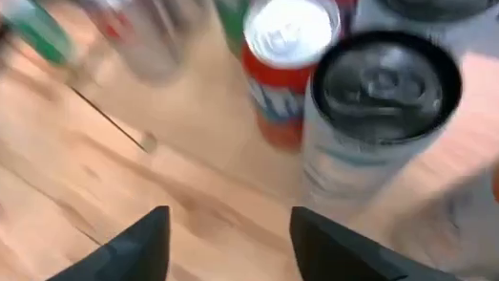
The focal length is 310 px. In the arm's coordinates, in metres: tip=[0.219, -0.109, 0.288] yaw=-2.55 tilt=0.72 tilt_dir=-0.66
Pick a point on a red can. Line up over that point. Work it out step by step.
Red can: pixel (287, 57)
Where the gripper would land: (281, 258)
Offset right in the image ~ 0.023 m
Offset up in the image ~ 0.087 m
Image right, in the arm's axes = (cos(yaw), sin(yaw)) = (cos(-2.55), sin(-2.55)) = (-0.830, -0.558)
Image up, in the arm's axes = (-sin(yaw), cos(yaw)) = (0.558, -0.830)
Move = offset right * image right + offset up * image up = 0.023 * (-0.830, -0.558) + 0.087 * (0.558, -0.830) = (0.029, -0.085) m
Target = tip + move = (0.219, -0.109) + (0.029, -0.085) = (0.248, -0.194) m
Length of the move = sqrt(0.029**2 + (-0.085)**2) = 0.090 m
Lined up to begin with (within 0.02 m)? 0.090 >= 0.02, so no
